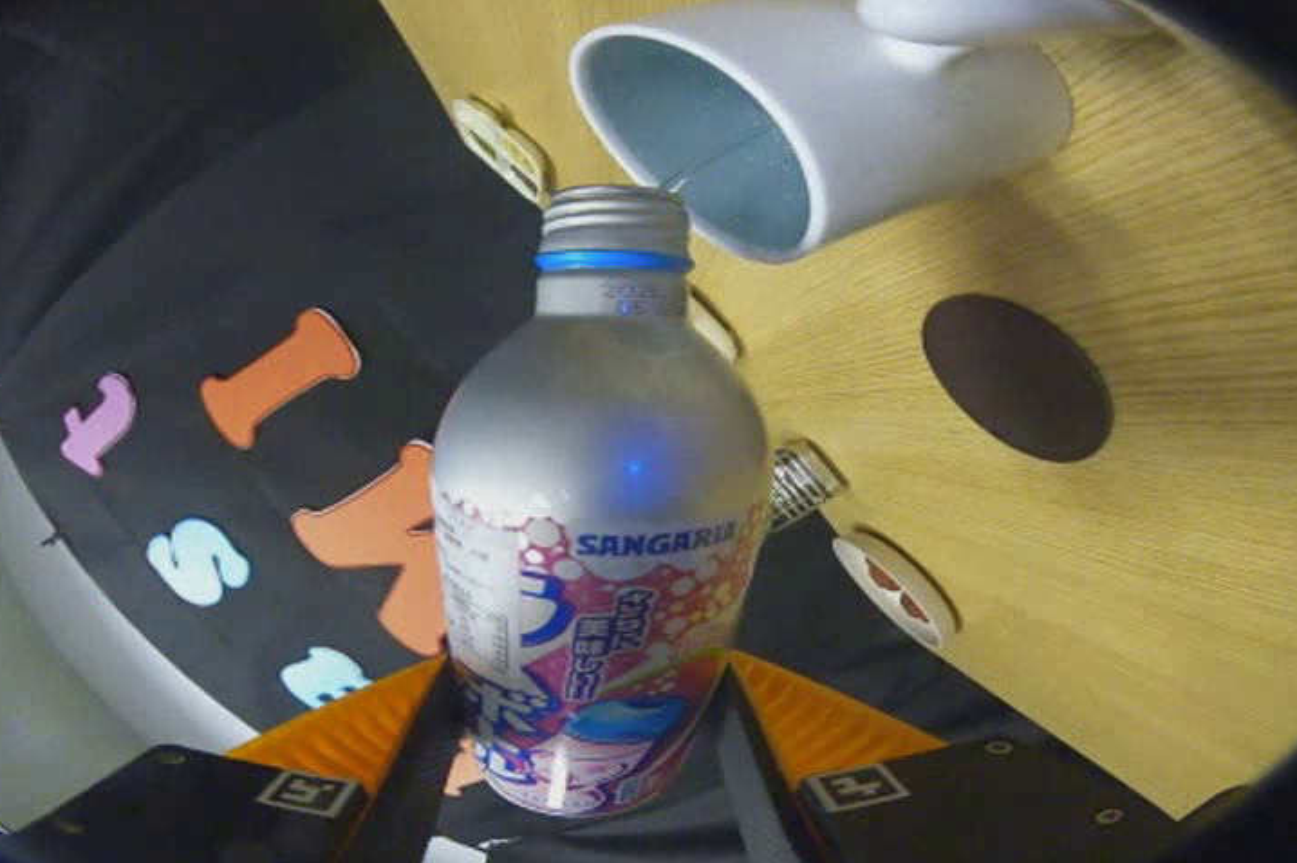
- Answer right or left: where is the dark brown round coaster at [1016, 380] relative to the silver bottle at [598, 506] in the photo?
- Right.
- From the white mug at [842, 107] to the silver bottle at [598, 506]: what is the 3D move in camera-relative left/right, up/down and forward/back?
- Left: 0.037m, down: 0.069m, forward: 0.021m.
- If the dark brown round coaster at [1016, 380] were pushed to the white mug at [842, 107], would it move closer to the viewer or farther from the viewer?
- Closer.
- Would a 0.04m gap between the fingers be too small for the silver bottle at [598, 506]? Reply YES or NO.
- YES.
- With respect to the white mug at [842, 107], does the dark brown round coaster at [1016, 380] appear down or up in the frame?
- Down.
